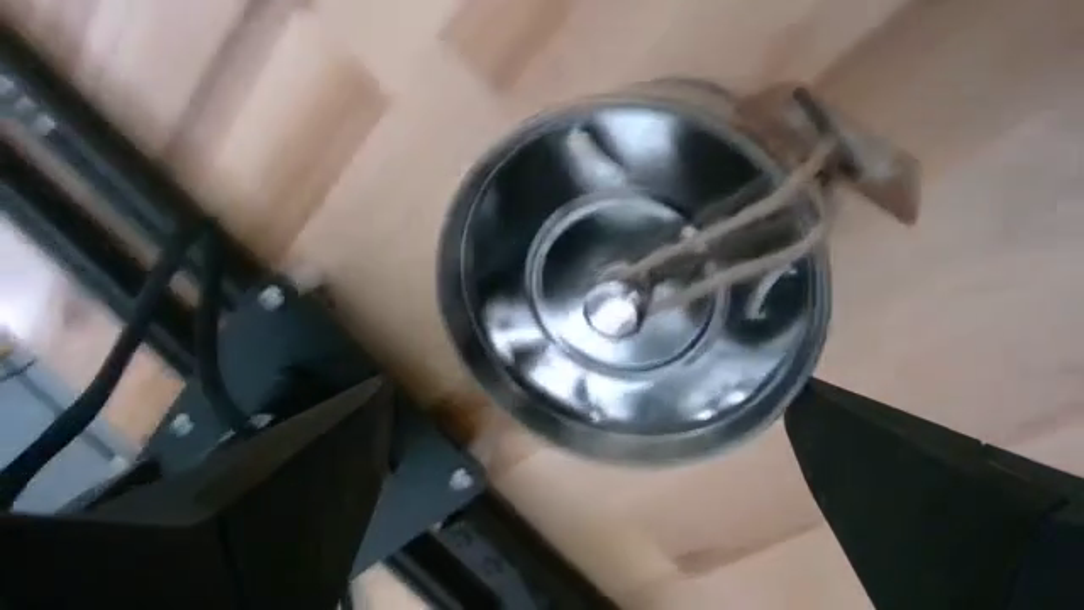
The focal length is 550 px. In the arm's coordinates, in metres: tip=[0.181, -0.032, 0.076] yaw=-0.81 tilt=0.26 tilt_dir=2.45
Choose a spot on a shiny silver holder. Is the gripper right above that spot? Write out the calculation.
Shiny silver holder: pixel (636, 271)
Where the gripper would land: (603, 387)
Error right in the picture ≈ 0.005 m
Error up in the picture ≈ 0.027 m
Picture right, in the arm's axes = (cos(yaw), sin(yaw)) = (cos(-0.81), sin(-0.81)) = (0.689, -0.724)
Picture up, in the arm's axes = (-sin(yaw), cos(yaw)) = (0.724, 0.689)
Move = error right · picture right + error up · picture up = 0.005 · (0.689, -0.724) + 0.027 · (0.724, 0.689) = (0.023, 0.015) m
Goal = tip + move = (0.181, -0.032) + (0.023, 0.015) = (0.204, -0.017) m
Length of the move = √(0.023² + 0.015²) = 0.027 m
Lined up (within 0.02 m)? 0.027 ≥ 0.02, so no
